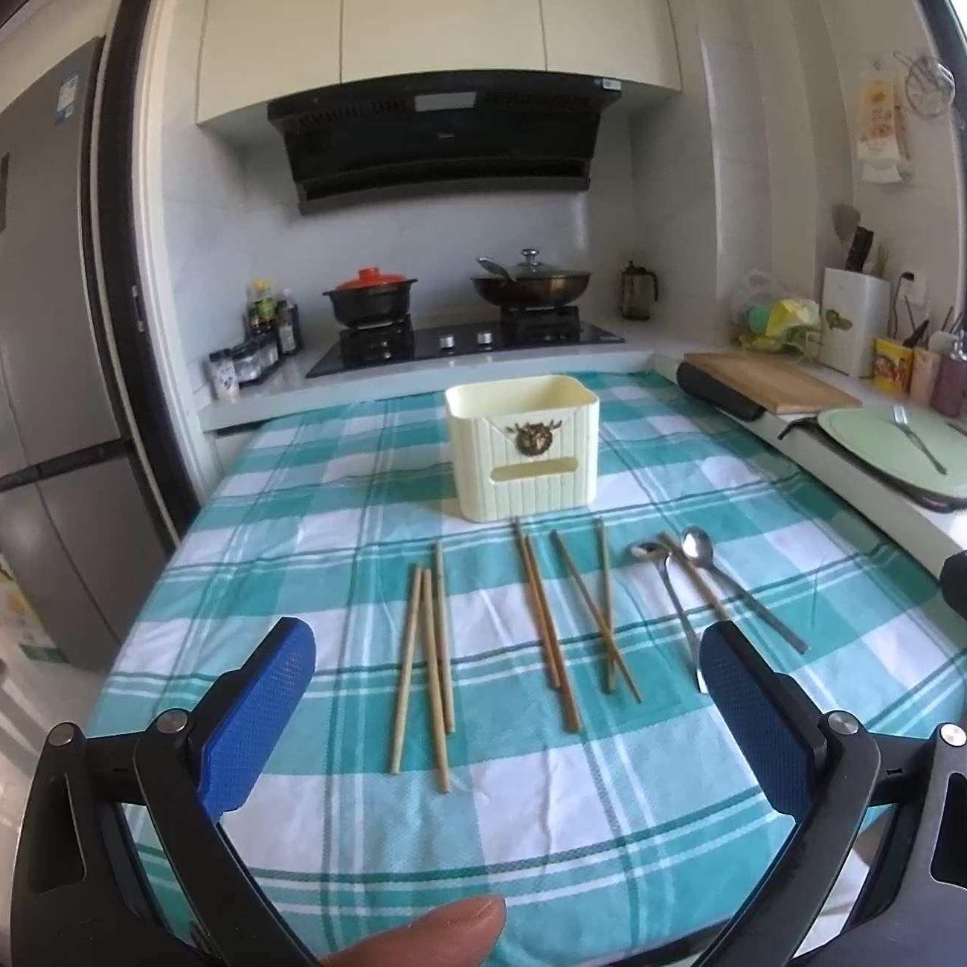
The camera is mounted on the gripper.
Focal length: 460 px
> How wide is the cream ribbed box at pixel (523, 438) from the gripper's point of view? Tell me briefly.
Around 157 millimetres across.
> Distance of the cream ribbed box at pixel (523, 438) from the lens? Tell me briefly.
Somewhere near 471 millimetres.
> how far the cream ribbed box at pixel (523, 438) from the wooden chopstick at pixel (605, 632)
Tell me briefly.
216 millimetres
